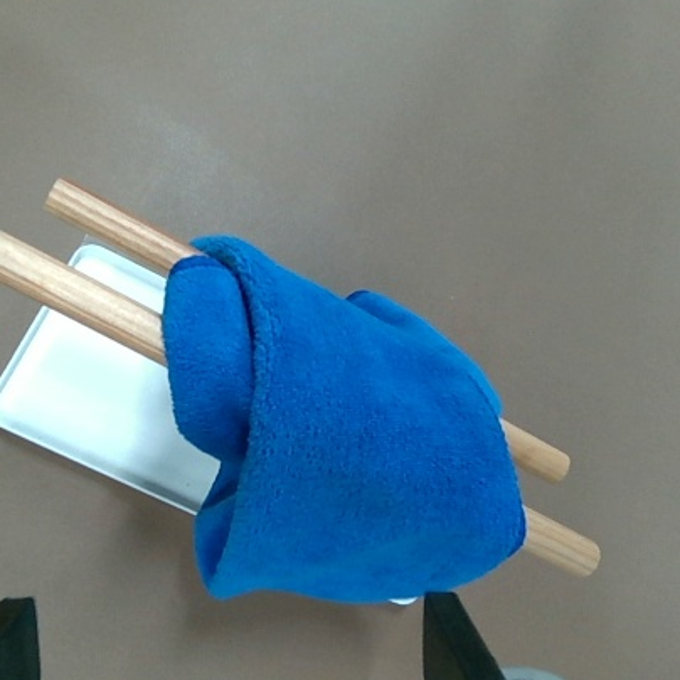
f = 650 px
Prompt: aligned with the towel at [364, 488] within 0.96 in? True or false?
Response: False.

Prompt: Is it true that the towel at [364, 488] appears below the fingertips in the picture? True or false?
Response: False.

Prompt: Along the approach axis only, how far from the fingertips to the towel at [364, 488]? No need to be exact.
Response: About 5 cm.

